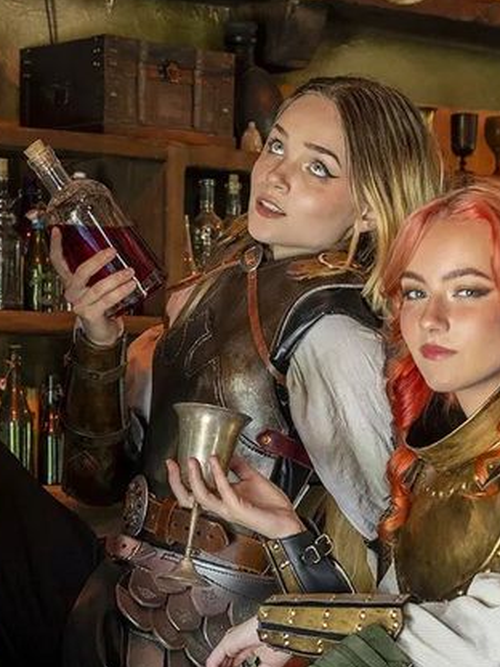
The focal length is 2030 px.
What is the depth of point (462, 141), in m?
4.980
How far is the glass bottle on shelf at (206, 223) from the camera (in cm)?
452.7
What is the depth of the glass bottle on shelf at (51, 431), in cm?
454.3
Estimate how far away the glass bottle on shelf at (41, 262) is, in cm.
437.1
